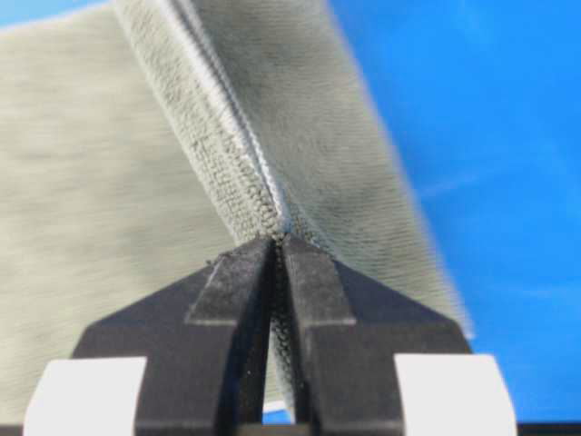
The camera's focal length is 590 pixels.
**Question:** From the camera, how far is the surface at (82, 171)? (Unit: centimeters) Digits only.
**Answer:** 26.3

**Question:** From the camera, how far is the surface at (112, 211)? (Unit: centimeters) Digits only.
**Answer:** 25.7

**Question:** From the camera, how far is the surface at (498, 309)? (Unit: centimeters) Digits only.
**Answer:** 26.6

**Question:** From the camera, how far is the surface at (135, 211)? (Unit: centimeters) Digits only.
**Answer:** 25.7

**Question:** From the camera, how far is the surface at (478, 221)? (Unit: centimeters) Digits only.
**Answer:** 27.6

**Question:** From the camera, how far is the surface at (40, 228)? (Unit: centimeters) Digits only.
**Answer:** 25.7

